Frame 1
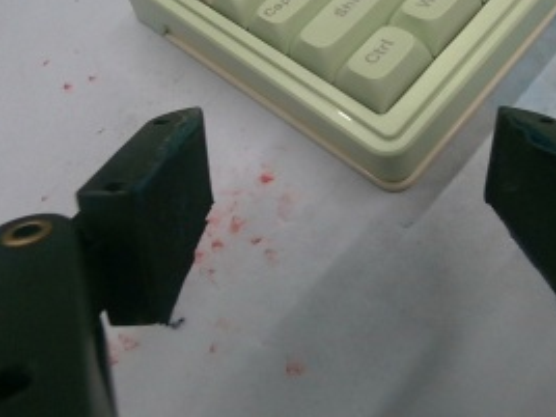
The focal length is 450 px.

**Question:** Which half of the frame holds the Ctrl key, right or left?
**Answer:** right

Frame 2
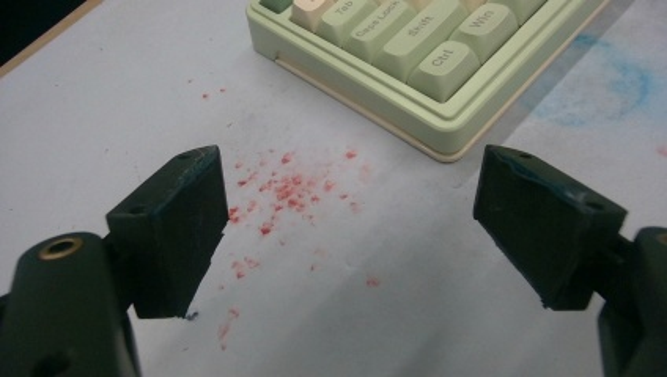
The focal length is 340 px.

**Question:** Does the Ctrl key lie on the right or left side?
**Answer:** right

